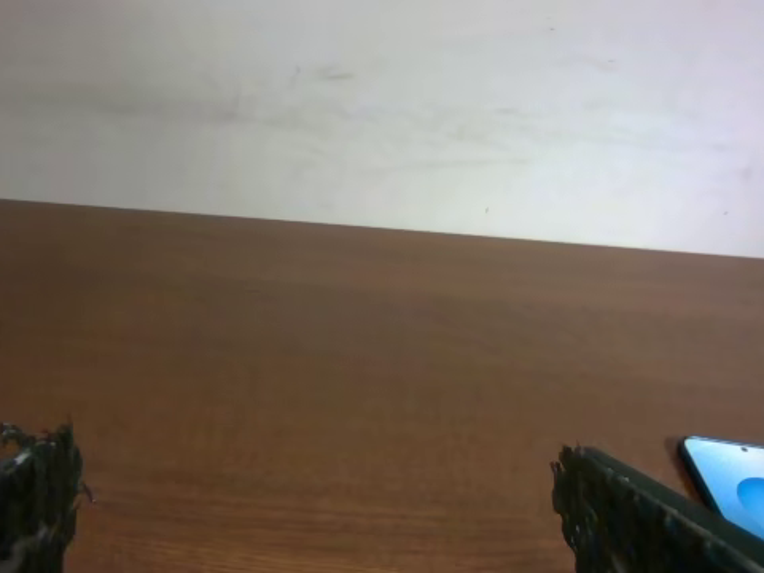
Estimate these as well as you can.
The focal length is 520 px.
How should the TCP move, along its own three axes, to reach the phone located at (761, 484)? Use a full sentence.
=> The TCP reaches the phone located at (761, 484) after a tool-frame translation of 0.262m right, 0.171m down and 0.155m forward.
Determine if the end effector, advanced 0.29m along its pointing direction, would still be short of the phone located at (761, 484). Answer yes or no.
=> No.
